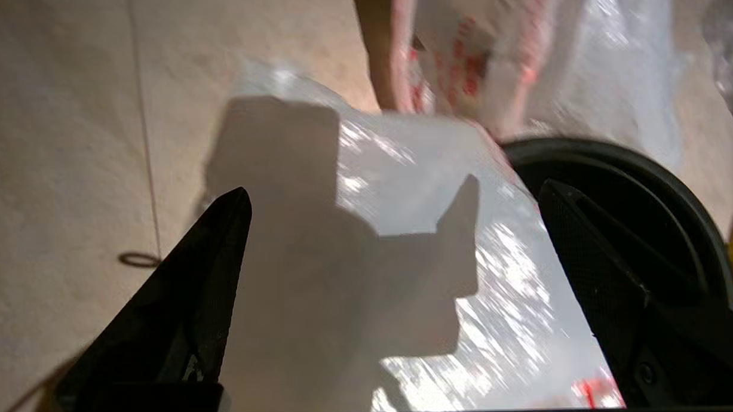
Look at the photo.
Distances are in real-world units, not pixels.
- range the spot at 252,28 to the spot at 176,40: 8 cm
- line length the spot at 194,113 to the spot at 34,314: 28 cm
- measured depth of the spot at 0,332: 41 cm
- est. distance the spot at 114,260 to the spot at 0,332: 14 cm
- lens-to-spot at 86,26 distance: 40 cm
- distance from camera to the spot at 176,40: 41 cm
